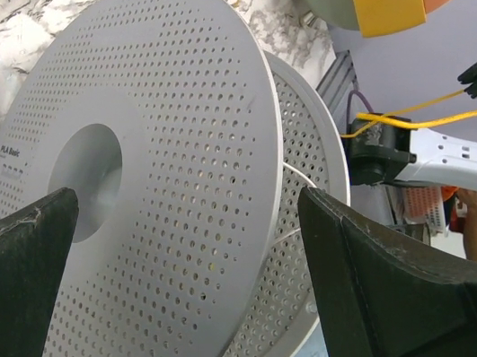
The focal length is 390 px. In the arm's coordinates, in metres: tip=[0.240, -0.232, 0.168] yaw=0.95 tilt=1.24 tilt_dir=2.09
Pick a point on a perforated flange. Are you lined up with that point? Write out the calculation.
Perforated flange: at (142, 125)
Going straight down, the gripper lands at: (4, 202)
Gap right in the image: about -0.009 m (measured in the arm's xy plane; from this camera angle, the point appears right of the landing spot)
Gap up in the image: about 0.028 m
Image right, in the arm's axes = (cos(yaw), sin(yaw)) = (cos(0.95), sin(0.95)) = (0.582, 0.813)
Image up, in the arm's axes = (-sin(yaw), cos(yaw)) = (-0.813, 0.582)
Move = gap right * image right + gap up * image up = -0.009 * (0.582, 0.813) + 0.028 * (-0.813, 0.582) = (-0.028, 0.009) m
Target = tip + move = (0.240, -0.232) + (-0.028, 0.009) = (0.212, -0.223) m
Length of the move = sqrt((-0.028)^2 + 0.009^2) = 0.029 m
Lined up (within 0.02 m)? 0.029 >= 0.02, so no
